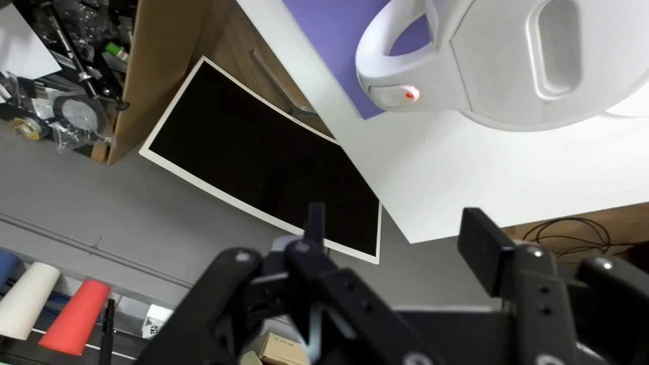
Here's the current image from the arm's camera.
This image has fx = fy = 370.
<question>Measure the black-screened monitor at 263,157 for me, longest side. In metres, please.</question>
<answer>About 0.736 m</answer>
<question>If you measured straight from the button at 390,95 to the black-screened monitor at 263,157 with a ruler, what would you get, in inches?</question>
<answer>About 35.6 in</answer>
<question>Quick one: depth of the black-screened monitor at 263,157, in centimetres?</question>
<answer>About 111.1 cm</answer>
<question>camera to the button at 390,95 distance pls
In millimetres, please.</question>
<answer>About 236 mm</answer>
